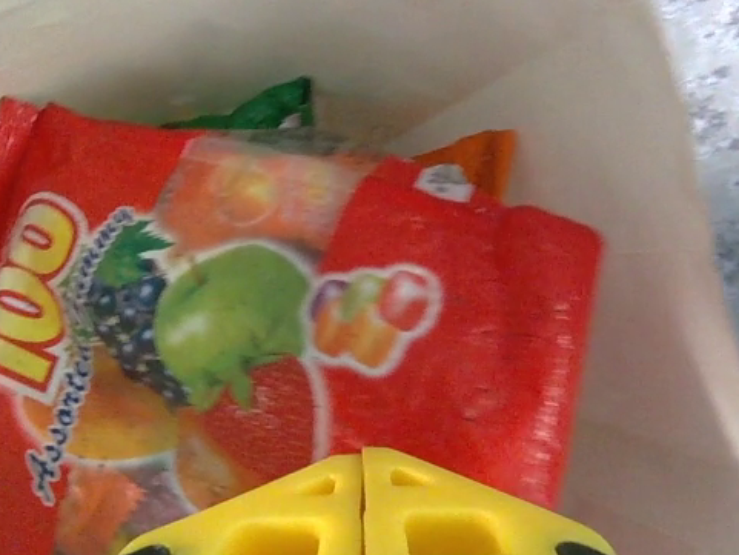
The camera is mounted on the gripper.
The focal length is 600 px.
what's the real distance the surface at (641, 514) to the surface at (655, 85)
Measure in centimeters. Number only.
10.8

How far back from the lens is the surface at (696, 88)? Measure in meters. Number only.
0.473

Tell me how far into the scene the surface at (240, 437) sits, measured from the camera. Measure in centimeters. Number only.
12.5

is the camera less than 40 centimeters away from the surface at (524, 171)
Yep

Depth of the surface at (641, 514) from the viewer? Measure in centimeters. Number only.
15.9

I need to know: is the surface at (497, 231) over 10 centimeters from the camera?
Yep

